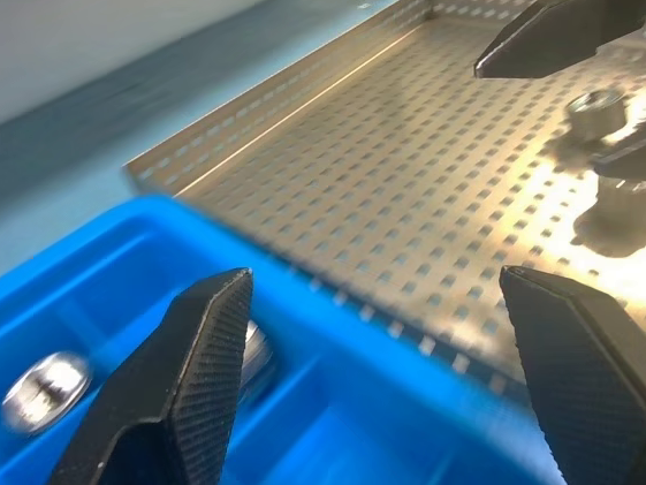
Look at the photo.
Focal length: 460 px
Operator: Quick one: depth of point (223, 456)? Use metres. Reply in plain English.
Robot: Looking through the camera, point (223, 456) is about 0.080 metres away.
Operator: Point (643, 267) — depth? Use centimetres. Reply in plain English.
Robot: The z-distance from the camera to point (643, 267) is 22.4 centimetres.
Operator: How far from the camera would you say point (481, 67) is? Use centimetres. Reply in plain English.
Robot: Point (481, 67) lies at roughly 17.3 centimetres from the camera.
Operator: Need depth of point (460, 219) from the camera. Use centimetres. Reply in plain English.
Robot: In camera coordinates, point (460, 219) has a depth of 27.2 centimetres.
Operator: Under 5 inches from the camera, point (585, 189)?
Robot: Nope
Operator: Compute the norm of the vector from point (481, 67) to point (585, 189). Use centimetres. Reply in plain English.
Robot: Measured in 3D, the distance from point (481, 67) to point (585, 189) is 14.5 centimetres.
